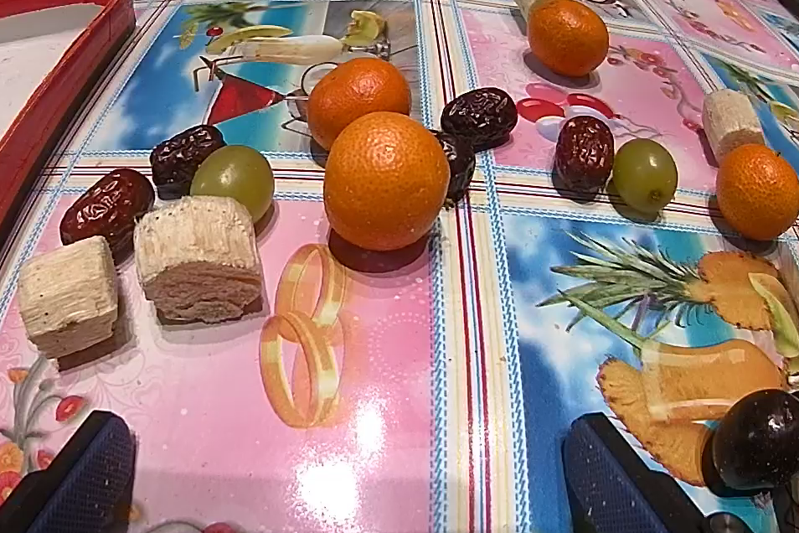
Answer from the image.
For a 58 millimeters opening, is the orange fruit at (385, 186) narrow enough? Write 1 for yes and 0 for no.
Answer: 1
